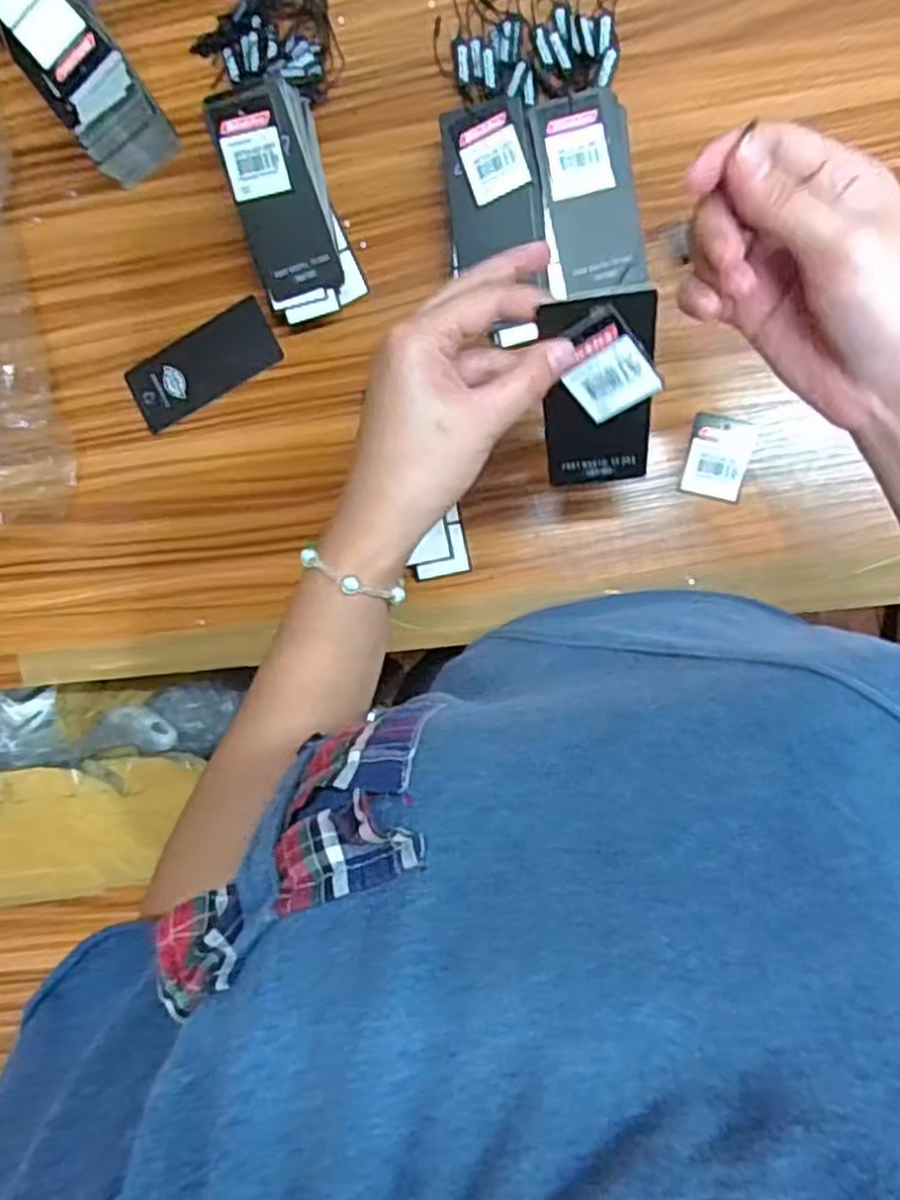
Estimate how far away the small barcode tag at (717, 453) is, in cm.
47.0
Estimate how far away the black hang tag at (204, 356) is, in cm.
51.5
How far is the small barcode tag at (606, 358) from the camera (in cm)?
33.2
